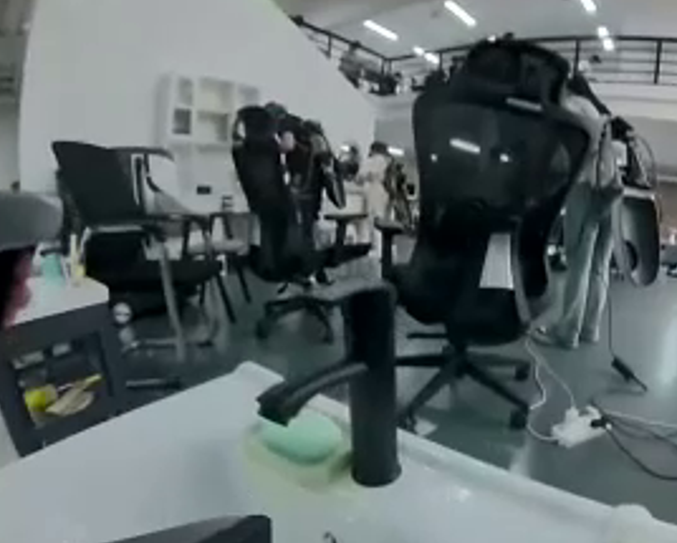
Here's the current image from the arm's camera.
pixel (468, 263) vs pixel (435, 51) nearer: pixel (468, 263)
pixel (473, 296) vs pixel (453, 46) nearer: pixel (473, 296)
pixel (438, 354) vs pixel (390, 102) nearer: pixel (438, 354)
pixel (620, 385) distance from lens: 4.5 ft
